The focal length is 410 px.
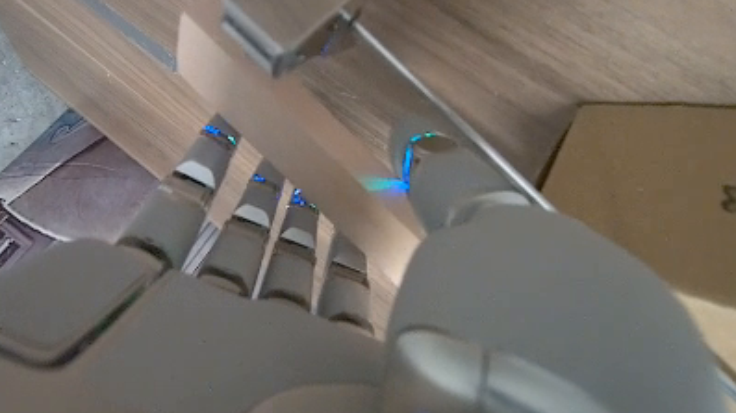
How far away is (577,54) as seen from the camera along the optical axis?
0.151 metres

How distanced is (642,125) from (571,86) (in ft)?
0.084

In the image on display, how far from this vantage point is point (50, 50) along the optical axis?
0.417 metres

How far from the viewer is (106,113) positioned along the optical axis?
1.478ft

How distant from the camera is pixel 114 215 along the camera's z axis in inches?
19.36

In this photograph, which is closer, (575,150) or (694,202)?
(694,202)

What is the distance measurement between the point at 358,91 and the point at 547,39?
0.093 metres

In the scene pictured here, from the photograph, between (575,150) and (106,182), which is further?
(106,182)

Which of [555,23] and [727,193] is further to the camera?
[555,23]

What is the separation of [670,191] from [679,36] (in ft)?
0.144

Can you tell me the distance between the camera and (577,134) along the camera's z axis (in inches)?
6.03

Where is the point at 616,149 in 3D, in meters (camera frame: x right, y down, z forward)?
(0.076, -0.016, 0.142)

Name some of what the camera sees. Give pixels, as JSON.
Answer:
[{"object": "wire", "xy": [477, 143]}]

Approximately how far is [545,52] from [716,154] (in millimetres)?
57

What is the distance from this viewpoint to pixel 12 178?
47.5 centimetres

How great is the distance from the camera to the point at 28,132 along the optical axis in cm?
57.0

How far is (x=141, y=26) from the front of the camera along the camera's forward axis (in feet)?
0.935

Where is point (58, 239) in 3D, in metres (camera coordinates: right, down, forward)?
(-0.386, 0.039, 0.462)
